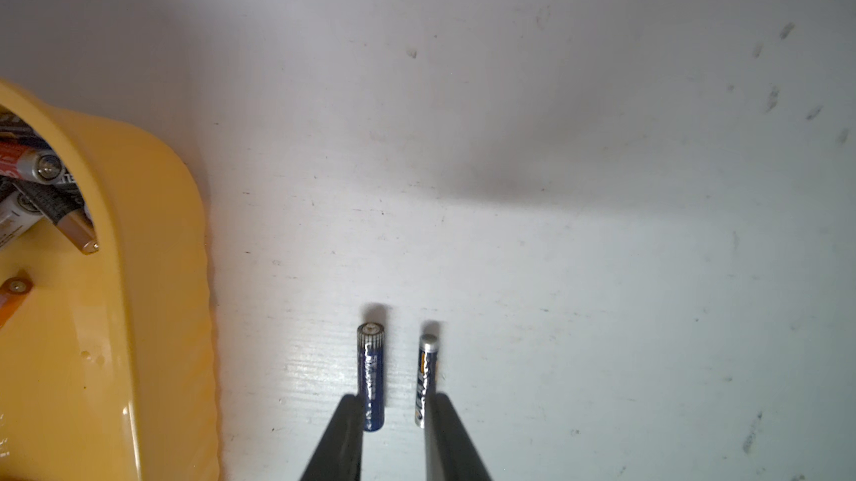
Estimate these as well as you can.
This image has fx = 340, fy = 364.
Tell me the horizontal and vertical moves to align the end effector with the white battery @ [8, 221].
left 17.5 centimeters / up 2.0 centimeters

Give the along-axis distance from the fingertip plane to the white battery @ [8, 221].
7.2 centimeters

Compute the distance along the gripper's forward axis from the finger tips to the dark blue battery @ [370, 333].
5.4 centimeters

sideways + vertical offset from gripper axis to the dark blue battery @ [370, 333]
left 0.9 centimeters / down 2.5 centimeters

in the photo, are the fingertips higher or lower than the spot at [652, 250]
lower

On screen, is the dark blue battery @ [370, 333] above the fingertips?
yes

